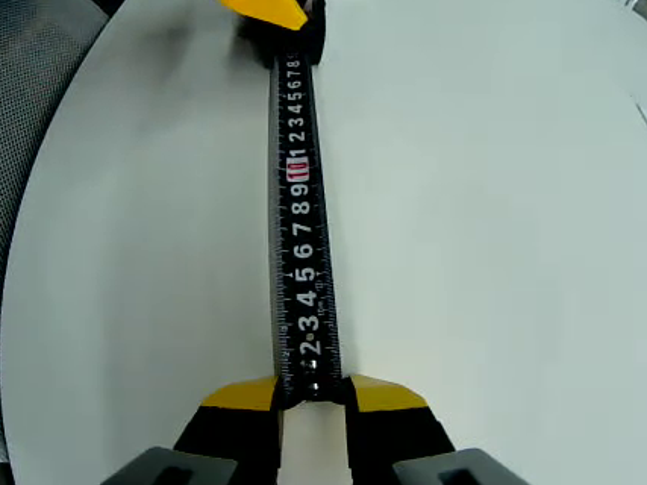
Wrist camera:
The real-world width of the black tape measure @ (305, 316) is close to 0.022 m.
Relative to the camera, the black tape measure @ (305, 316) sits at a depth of 0.118 m.
